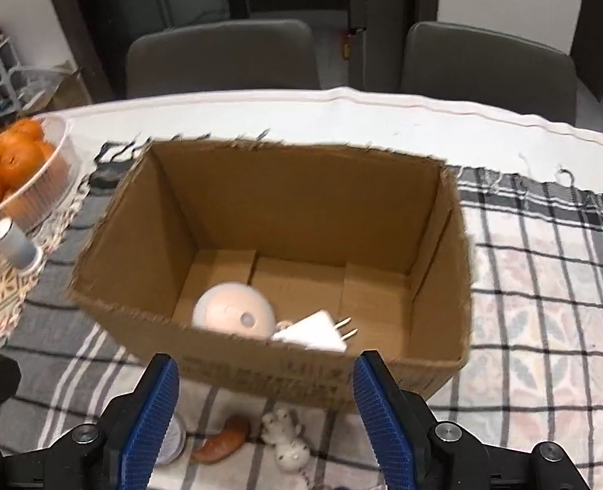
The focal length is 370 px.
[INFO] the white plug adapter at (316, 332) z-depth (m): 0.297
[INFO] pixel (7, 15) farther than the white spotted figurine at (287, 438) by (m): 0.846
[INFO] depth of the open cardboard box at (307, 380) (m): 0.215
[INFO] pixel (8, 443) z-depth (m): 0.256
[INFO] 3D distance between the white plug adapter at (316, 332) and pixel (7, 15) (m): 1.994
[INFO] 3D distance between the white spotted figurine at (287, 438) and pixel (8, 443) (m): 0.298
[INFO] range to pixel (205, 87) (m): 0.635
